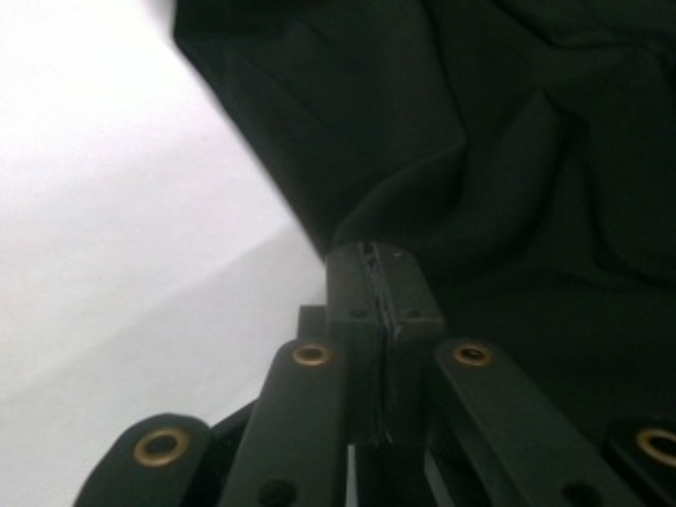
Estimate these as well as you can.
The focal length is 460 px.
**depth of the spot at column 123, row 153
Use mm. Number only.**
154

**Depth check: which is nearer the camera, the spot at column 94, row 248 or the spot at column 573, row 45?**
spot at column 94, row 248

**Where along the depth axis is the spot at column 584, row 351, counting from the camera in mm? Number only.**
148

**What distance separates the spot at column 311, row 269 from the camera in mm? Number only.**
147

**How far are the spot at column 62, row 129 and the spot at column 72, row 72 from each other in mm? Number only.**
30

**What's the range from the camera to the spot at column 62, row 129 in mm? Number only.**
153

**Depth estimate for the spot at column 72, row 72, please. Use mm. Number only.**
168

